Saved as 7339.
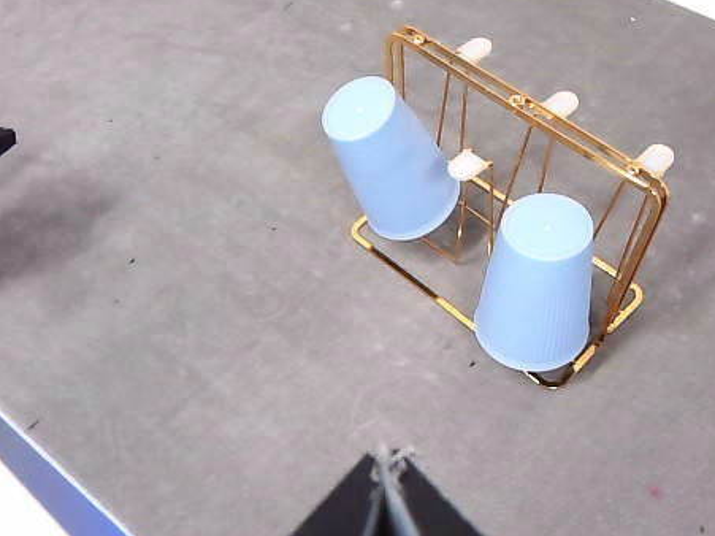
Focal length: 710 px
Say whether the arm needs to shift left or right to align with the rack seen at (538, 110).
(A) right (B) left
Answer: (A) right
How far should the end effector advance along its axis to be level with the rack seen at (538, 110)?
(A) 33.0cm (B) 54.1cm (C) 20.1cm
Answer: (A) 33.0cm
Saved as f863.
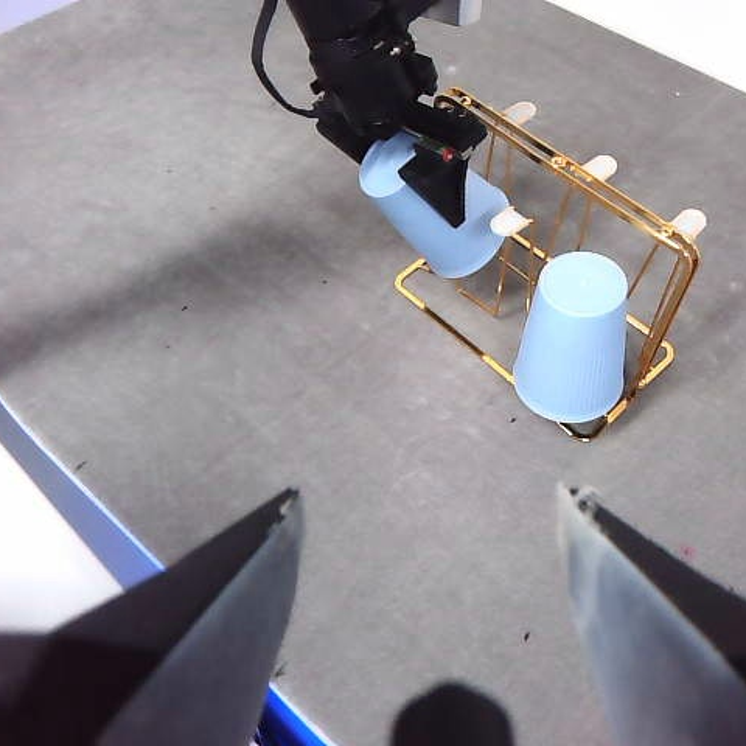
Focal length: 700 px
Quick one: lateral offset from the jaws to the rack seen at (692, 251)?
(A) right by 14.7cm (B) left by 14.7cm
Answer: (A) right by 14.7cm
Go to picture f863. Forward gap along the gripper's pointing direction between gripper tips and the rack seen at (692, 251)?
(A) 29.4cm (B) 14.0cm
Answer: (A) 29.4cm
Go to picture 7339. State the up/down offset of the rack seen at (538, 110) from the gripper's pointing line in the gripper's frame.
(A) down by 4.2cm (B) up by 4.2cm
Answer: (B) up by 4.2cm
